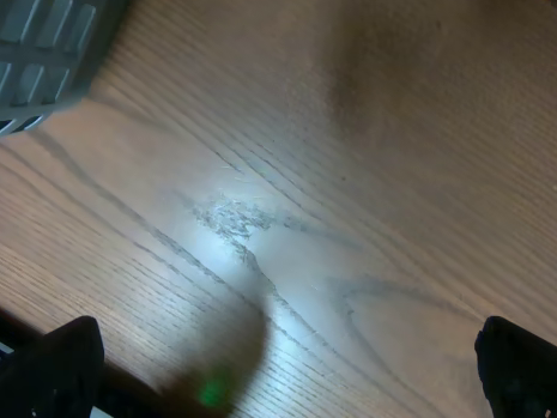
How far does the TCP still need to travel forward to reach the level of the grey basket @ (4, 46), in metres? Estimated 0.10 metres.
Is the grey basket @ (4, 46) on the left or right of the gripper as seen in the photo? Left, judging by the image.
